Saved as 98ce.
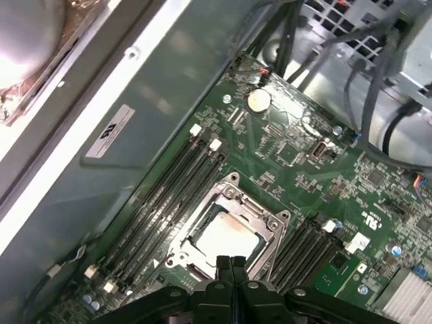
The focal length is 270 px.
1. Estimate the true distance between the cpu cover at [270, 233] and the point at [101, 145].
roughly 15.7 centimeters
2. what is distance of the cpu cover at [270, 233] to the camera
roughly 22.7 centimeters
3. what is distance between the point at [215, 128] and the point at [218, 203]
roughly 6.6 centimeters
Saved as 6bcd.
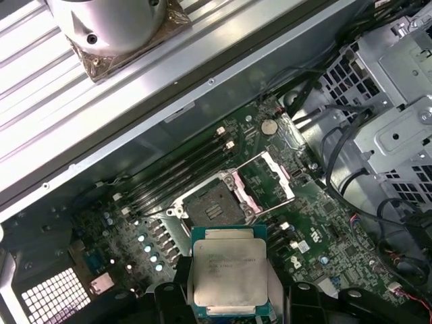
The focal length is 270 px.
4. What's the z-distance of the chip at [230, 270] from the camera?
roughly 15.4 centimeters
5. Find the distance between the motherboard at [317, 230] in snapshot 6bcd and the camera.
roughly 32.6 centimeters
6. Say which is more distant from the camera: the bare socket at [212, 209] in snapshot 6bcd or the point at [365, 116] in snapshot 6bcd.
the bare socket at [212, 209] in snapshot 6bcd
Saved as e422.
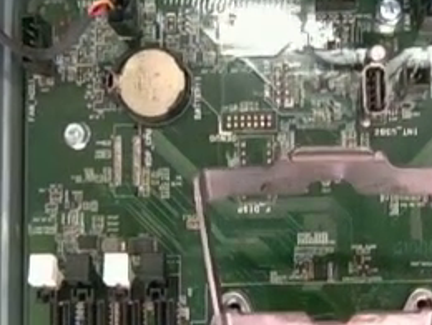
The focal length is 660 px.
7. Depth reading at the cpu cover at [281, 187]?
roughly 19.4 centimeters
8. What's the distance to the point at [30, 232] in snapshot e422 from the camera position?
roughly 20.5 centimeters
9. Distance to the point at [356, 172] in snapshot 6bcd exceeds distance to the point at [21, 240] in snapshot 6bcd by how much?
roughly 12.6 centimeters
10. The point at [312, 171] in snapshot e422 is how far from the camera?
roughly 19.3 centimeters
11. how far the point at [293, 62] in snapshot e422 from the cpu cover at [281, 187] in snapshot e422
roughly 3.8 centimeters
